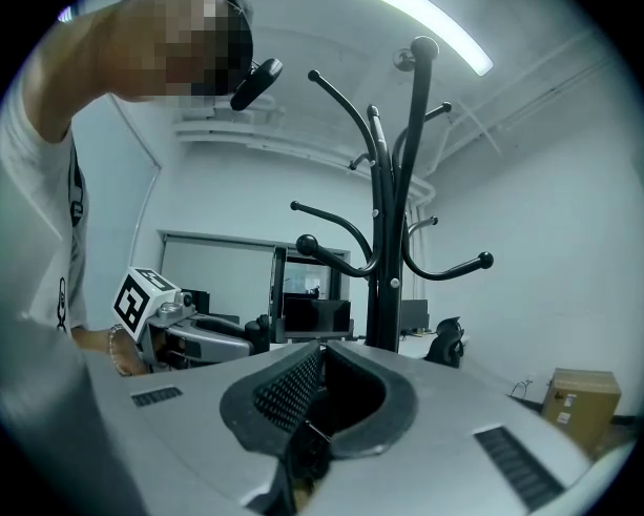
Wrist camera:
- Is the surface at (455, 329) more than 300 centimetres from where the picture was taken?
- Nope
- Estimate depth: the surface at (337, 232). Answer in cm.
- 190.6 centimetres
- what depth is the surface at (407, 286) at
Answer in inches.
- 86.1 inches
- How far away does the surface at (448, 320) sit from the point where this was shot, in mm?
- 1206 millimetres
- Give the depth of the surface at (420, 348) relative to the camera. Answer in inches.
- 53.9 inches
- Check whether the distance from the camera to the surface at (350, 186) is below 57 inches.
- Nope
